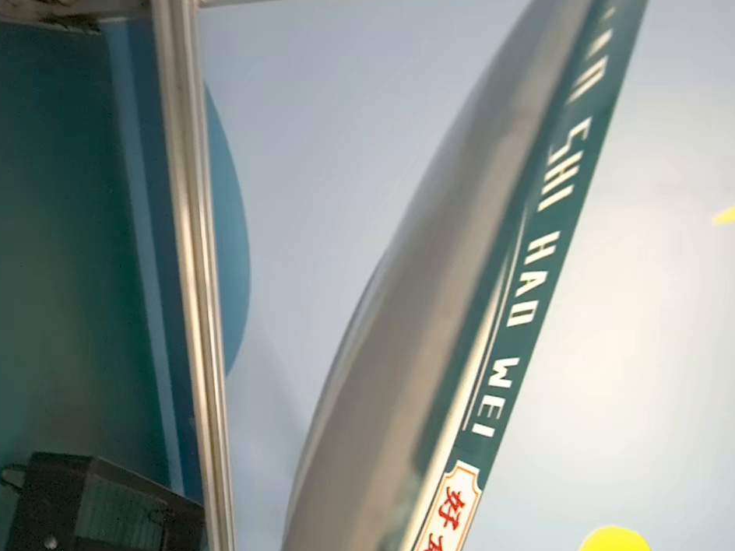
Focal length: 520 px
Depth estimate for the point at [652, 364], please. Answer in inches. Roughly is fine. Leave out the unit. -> 21
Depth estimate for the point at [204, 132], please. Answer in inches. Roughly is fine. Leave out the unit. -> 18
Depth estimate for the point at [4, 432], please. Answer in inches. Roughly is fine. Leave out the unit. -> 12
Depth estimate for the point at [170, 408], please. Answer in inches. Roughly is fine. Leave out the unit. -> 22
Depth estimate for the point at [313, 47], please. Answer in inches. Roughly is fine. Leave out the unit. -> 18
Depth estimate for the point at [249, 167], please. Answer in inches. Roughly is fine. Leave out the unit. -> 19
